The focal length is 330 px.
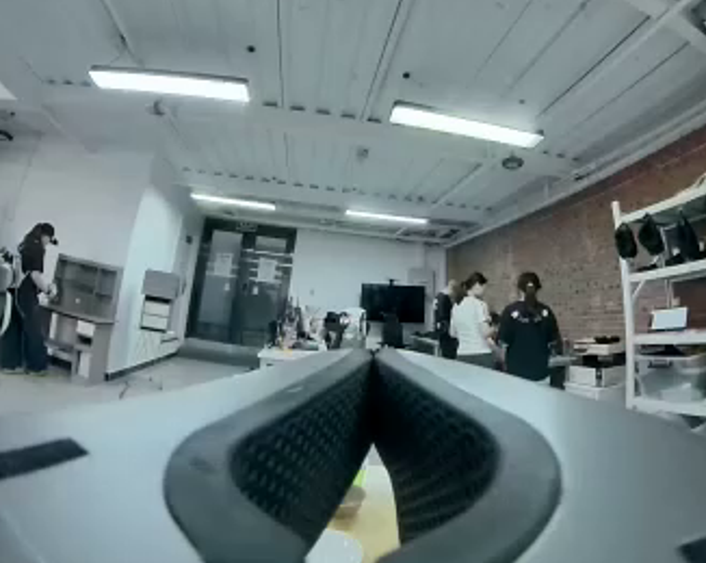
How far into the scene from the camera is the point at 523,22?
4.706 ft

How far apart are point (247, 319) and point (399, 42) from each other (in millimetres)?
5243

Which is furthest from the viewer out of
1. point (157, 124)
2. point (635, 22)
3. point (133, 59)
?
point (157, 124)

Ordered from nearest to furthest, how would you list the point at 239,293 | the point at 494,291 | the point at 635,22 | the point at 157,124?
the point at 635,22, the point at 157,124, the point at 494,291, the point at 239,293

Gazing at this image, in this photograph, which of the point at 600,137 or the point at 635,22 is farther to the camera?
the point at 600,137

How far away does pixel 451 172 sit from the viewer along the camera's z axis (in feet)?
12.474

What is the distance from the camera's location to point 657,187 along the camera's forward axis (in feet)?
6.974

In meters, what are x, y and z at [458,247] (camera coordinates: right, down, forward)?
(2.041, -0.600, 6.189)

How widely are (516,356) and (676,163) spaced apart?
2.134m

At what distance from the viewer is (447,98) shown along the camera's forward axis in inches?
92.49

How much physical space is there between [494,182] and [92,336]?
5.169 metres

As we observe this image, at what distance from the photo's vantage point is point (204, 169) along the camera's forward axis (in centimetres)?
449.6

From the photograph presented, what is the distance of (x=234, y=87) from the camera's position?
5.975 ft

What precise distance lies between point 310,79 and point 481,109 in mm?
1516

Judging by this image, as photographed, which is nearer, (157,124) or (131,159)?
(157,124)

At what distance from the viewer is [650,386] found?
1.767 metres

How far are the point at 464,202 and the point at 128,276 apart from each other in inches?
190.55

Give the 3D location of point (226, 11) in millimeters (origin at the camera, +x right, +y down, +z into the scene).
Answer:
(-878, -1687, 1584)

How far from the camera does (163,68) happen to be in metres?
2.182

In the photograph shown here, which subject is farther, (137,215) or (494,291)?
(494,291)

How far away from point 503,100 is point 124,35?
10.107ft

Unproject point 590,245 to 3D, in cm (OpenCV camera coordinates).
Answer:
(251.6, -25.5, 301.0)

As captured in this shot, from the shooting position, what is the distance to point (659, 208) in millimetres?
1592
